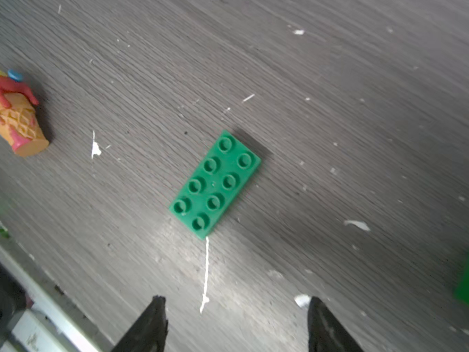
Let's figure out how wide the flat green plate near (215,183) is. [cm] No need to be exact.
3cm
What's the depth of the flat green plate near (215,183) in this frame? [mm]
150mm
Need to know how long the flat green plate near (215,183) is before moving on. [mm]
61mm
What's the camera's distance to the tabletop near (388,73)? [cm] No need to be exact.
16cm
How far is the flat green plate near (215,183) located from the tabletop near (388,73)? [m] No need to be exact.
0.13m
